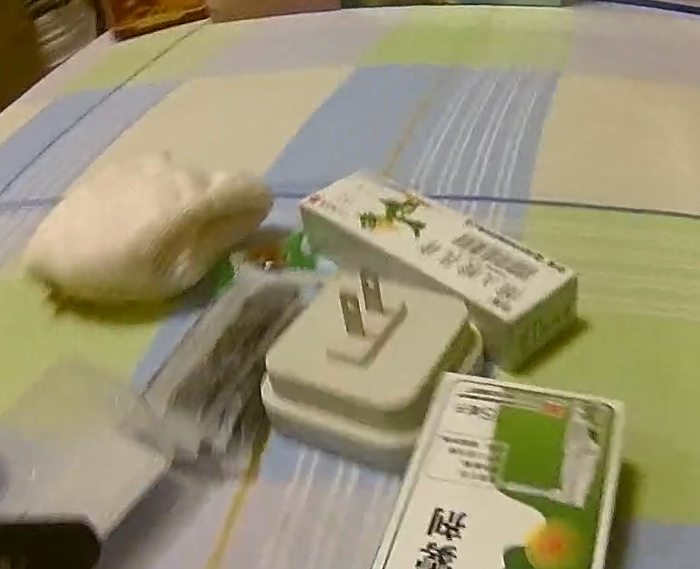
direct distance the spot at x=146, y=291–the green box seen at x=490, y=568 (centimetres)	21.0
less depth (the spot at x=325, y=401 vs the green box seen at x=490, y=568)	green box seen at x=490, y=568
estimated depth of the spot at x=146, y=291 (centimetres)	29.0
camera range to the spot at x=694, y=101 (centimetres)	39.8
